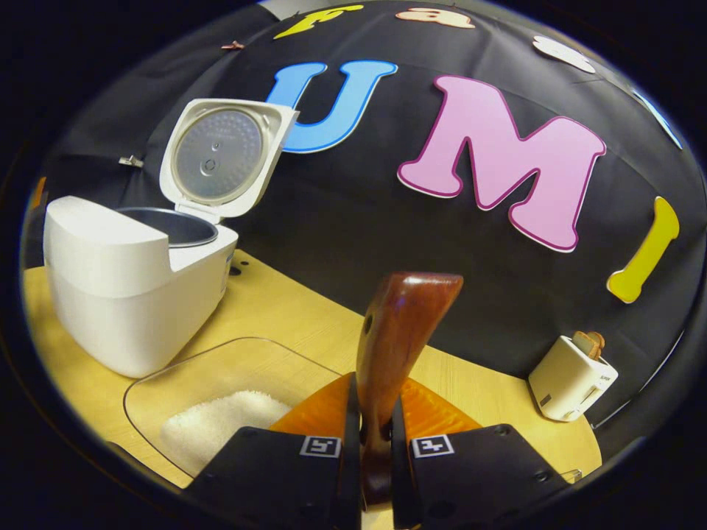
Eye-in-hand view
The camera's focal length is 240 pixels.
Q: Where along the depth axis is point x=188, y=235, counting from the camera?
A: about 12.7 in
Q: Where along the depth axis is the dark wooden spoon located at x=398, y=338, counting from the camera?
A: about 3.0 in
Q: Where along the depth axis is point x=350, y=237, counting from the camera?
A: about 19.2 in
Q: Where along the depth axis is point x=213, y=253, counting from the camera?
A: about 9.7 in
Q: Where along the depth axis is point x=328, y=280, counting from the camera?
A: about 22.0 in
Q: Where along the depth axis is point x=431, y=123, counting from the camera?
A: about 13.2 in
